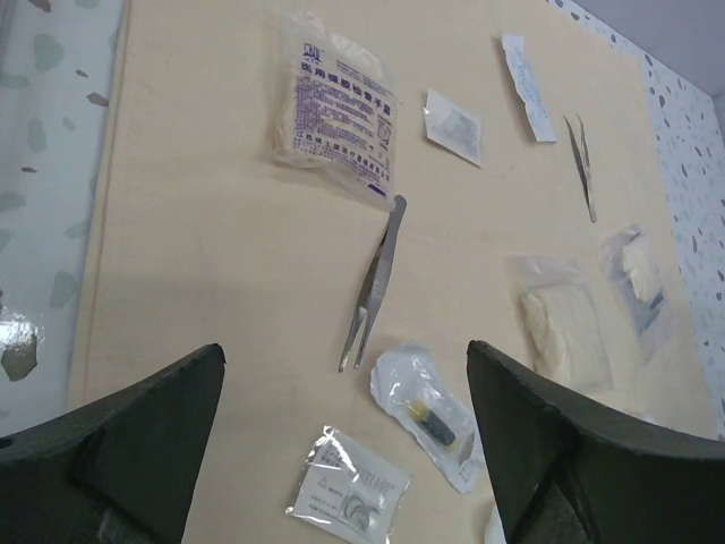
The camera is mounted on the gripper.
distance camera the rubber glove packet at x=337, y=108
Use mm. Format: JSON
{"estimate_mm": 278}

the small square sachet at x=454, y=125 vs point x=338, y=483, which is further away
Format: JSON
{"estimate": "small square sachet at x=454, y=125"}

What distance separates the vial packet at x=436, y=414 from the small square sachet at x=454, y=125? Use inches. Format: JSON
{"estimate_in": 9.1}

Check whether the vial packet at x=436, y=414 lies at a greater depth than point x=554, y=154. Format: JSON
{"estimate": false}

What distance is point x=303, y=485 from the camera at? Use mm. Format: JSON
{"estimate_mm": 233}

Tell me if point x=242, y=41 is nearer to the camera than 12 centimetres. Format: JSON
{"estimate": false}

